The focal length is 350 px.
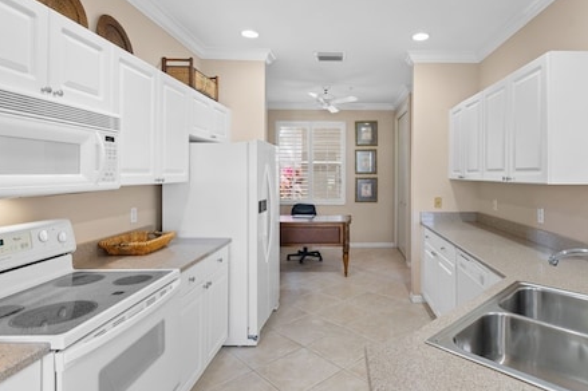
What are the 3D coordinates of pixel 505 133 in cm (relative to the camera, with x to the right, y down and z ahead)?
(157, -47, 260)

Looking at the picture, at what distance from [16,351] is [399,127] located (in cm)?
604

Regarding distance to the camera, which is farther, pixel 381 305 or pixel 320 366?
pixel 381 305

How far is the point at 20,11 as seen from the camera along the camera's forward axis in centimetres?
133

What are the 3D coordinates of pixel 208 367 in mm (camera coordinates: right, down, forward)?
(-643, 1275, 2724)

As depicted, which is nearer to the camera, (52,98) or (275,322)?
(52,98)

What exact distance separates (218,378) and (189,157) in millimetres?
1667

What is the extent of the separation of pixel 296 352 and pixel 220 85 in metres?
2.79

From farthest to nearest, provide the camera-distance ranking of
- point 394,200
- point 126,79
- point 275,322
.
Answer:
point 394,200 > point 275,322 > point 126,79

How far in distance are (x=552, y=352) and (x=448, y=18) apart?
2.63 meters

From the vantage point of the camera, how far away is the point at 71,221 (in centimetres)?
205

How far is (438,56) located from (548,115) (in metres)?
2.00

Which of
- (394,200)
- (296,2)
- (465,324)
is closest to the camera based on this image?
(465,324)

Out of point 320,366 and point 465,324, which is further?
point 320,366

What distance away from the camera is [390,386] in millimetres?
951

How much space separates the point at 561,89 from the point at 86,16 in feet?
9.65

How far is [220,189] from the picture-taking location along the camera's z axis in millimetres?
2907

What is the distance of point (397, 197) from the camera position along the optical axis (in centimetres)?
652

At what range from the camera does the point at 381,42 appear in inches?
137

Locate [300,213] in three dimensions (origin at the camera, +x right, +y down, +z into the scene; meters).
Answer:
(0.12, 0.30, 6.34)

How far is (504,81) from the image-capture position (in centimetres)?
261

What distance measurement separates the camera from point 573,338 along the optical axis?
53.5 inches

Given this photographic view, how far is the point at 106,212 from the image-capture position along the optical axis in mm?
2385
